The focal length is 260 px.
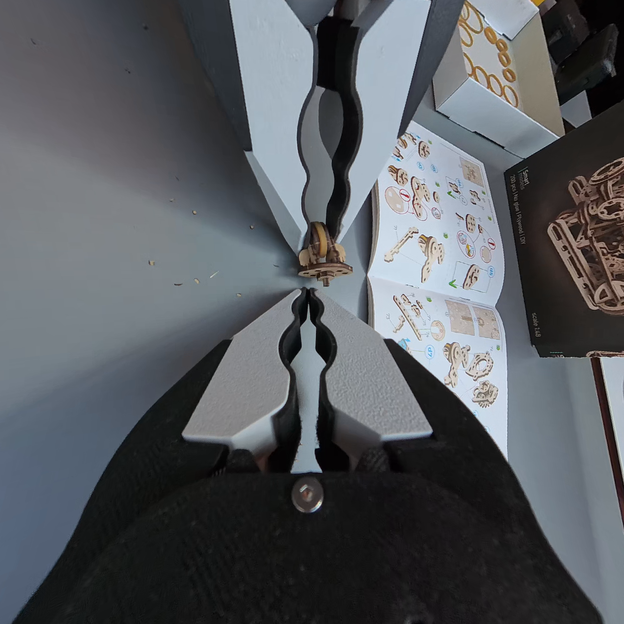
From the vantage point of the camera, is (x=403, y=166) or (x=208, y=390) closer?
(x=208, y=390)

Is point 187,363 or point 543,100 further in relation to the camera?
point 543,100

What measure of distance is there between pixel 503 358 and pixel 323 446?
6.93 inches

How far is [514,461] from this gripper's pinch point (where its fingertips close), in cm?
22.5

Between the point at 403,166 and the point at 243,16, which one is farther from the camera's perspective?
the point at 403,166

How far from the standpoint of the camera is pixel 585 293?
0.22m

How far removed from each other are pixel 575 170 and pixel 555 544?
32.0cm

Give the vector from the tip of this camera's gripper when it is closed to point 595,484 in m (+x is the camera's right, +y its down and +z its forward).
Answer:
(0.286, 0.186, 0.110)

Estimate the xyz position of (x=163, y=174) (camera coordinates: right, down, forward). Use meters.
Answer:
(-0.075, -0.070, 0.133)

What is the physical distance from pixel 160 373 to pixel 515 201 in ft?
1.15

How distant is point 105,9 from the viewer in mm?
133

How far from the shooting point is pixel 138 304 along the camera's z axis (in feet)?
0.39

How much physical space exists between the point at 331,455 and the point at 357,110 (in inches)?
6.50

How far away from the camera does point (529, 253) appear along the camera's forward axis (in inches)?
10.18

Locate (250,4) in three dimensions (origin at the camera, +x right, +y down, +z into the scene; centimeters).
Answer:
(-1.8, -8.8, 7.5)

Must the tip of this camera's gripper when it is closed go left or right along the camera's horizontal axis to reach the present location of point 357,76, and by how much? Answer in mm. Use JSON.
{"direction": "right", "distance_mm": 18}

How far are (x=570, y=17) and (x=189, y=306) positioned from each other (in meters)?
0.68

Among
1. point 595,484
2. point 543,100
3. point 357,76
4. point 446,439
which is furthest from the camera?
point 543,100

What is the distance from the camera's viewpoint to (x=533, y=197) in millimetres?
258

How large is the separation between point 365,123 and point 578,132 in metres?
0.26

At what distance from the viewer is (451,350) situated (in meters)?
0.20

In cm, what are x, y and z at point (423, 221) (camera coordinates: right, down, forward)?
(8.4, -6.8, 19.7)

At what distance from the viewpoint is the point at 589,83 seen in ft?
1.12

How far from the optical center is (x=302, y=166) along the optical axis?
111mm

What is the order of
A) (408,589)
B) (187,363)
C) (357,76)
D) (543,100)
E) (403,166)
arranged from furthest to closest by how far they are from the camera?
(543,100) → (403,166) → (187,363) → (357,76) → (408,589)

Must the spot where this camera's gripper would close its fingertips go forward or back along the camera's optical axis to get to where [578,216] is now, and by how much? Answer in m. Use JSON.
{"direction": "forward", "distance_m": 0.073}

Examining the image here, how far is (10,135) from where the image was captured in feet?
0.36
